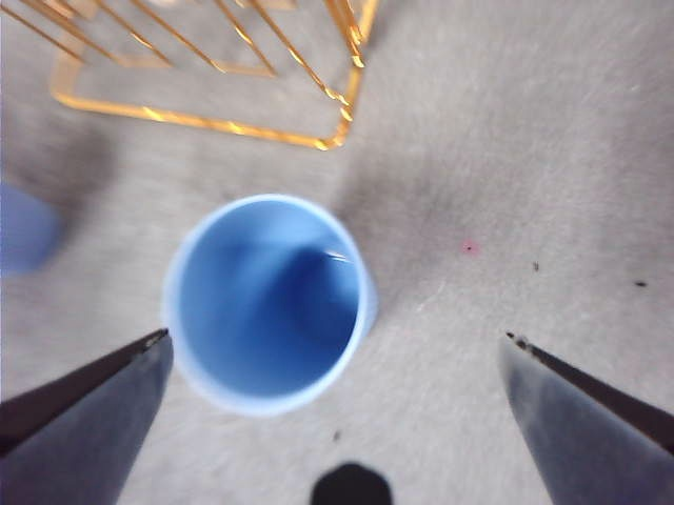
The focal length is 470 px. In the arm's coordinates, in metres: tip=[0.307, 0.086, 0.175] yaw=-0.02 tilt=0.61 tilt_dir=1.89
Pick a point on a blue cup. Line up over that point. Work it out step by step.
Blue cup: at (270, 297)
Going straight down, the gripper lands at: (406, 356)
Gap right in the image ≈ -0.075 m
Gap up in the image ≈ 0.033 m
Image right, in the arm's axes = (cos(yaw), sin(yaw)) = (cos(-0.02), sin(-0.02)) = (1.000, -0.020)
Image up, in the arm's axes = (-sin(yaw), cos(yaw)) = (0.020, 1.000)
Move = gap right × image right + gap up × image up = -0.075 × (1.000, -0.020) + 0.033 × (0.020, 1.000) = (-0.074, 0.035) m
Target = tip + move = (0.307, 0.086) + (-0.074, 0.035) = (0.233, 0.121) m
Distance to move = √((-0.074)² + 0.035²) = 0.082 m
Lined up already (within 0.02 m)? 0.082 ≥ 0.02, so no
